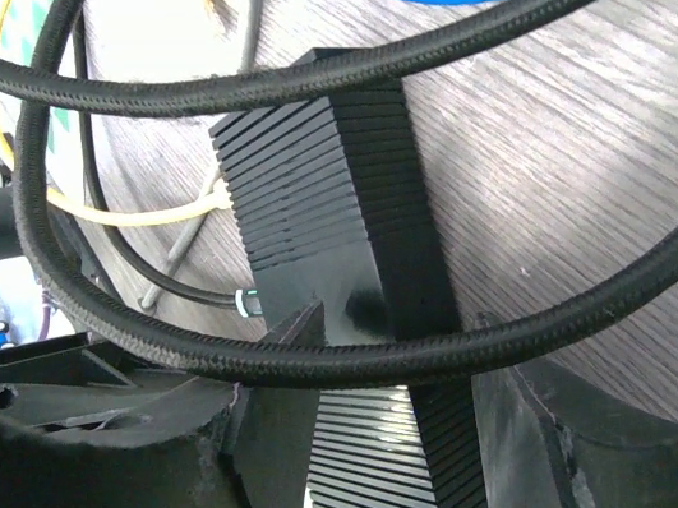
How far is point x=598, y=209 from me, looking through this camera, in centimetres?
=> Roughly 11.7cm
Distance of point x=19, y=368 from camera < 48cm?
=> Yes
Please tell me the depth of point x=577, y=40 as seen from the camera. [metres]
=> Roughly 0.113m
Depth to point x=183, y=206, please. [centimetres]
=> Roughly 29.0cm
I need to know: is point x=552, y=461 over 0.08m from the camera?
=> No
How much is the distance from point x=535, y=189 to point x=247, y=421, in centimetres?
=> Roughly 8.7cm
